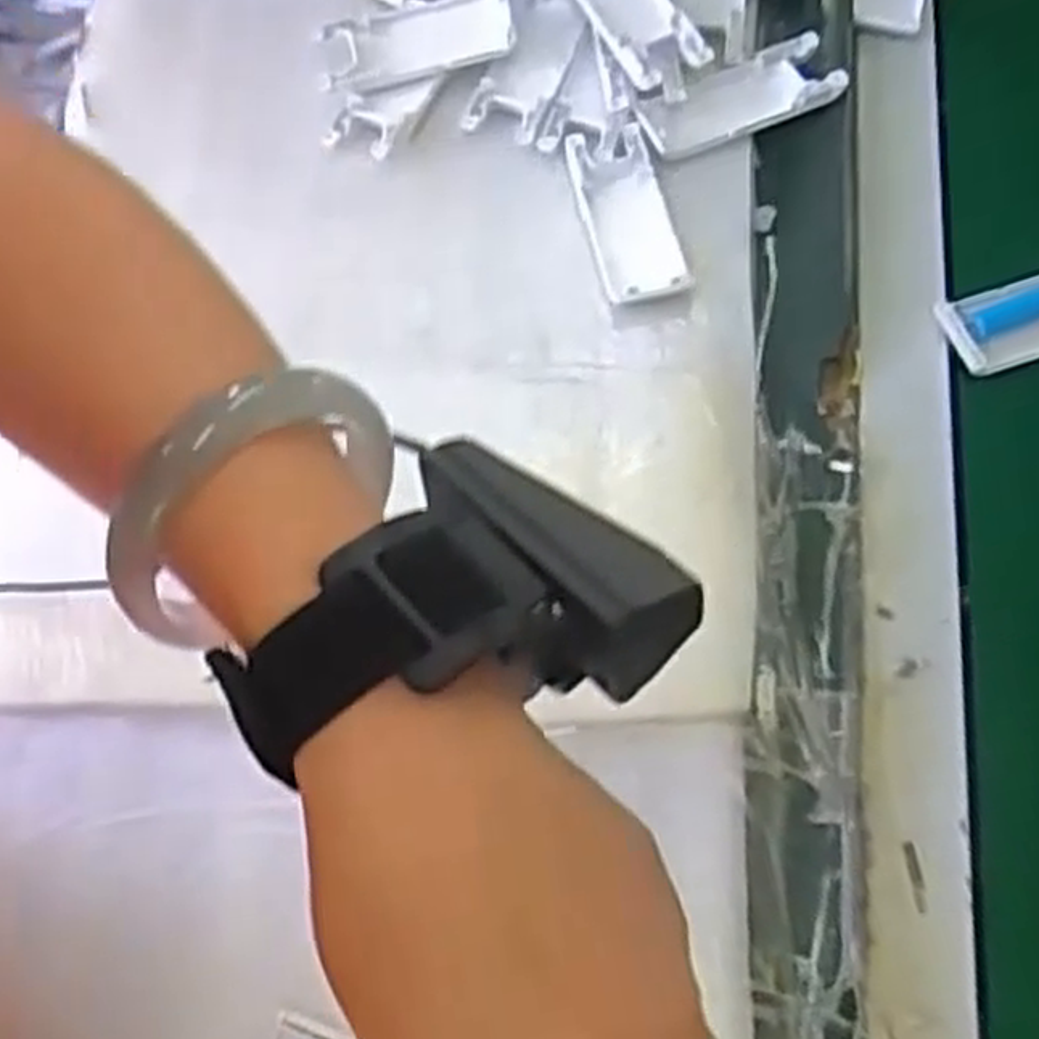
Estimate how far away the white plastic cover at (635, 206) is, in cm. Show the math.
Edges: (577, 133), (633, 308)
Physical span ~ 9.1 cm
Apparent span = sqrt((633 - 577)**2 + (308 - 133)**2) = 184 px
Focal length ~ 1200 px
Distance from the camera = focal length * physical span / apparent span = 1200 * 9.1 / 184 = 59.3 cm
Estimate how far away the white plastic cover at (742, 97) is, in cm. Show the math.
Edges: (651, 146), (842, 68)
Physical span ~ 10.7 cm
Apparent span = sqrt((842 - 651)**2 + (146 - 68)**2) = 206 px
Distance from the camera = focal length * physical span / apparent span = 1200 * 10.7 / 206 = 62.3 cm
